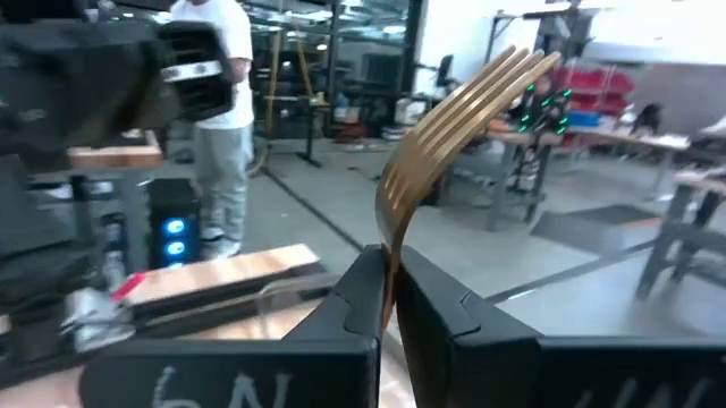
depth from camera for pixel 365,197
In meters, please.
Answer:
3.63 metres.
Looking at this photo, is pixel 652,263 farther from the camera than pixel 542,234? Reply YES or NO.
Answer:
NO.
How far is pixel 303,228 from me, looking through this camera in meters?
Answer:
2.86 metres.
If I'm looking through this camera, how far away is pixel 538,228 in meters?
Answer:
3.25 metres.
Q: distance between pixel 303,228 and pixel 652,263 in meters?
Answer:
2.36 metres.
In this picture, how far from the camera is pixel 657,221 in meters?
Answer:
3.65 metres.
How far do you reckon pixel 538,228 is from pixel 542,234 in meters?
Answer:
0.14 metres.
